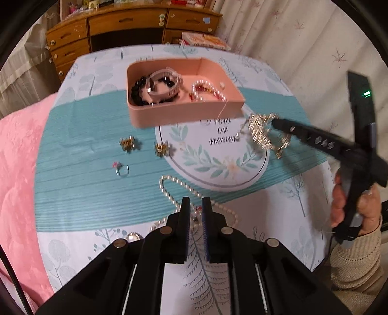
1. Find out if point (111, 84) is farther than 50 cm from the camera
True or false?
False.
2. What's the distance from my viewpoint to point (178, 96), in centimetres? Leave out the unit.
25
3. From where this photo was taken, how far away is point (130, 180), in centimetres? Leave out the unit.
18
